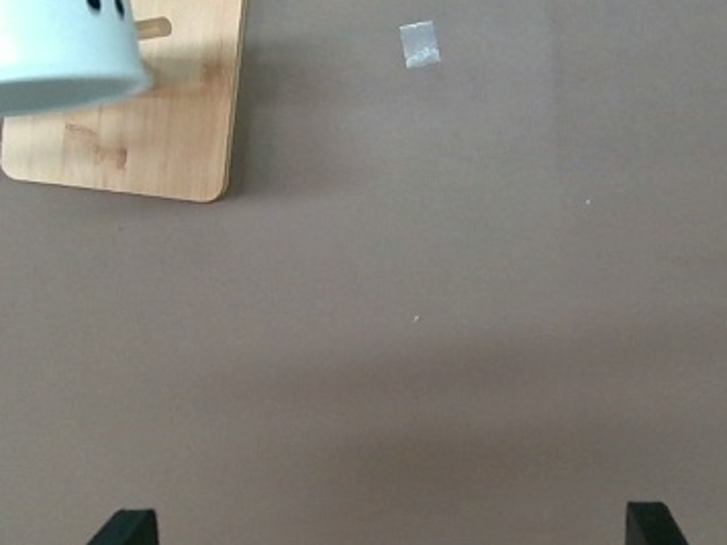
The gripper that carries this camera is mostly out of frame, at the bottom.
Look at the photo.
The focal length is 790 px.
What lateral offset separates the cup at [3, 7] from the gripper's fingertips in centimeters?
left 14.6
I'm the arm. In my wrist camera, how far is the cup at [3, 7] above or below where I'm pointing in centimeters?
up 12.9
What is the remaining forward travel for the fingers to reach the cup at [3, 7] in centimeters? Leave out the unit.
12.3
